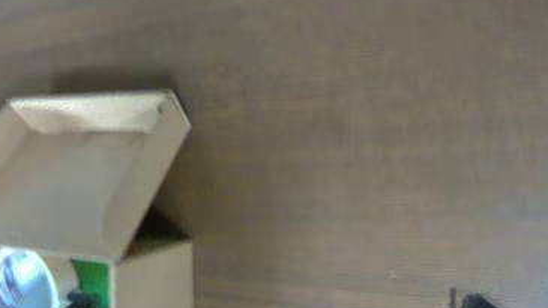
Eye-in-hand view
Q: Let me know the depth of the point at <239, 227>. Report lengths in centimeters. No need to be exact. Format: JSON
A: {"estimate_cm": 42}
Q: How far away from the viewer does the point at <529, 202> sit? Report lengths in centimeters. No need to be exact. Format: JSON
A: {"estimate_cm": 33}
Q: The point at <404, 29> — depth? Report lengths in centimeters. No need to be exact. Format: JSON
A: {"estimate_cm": 36}
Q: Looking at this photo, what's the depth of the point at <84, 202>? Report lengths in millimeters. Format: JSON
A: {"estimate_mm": 394}
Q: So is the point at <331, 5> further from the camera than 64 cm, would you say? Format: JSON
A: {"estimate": false}
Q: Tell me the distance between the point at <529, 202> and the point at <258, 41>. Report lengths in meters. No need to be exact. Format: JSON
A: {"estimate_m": 0.24}
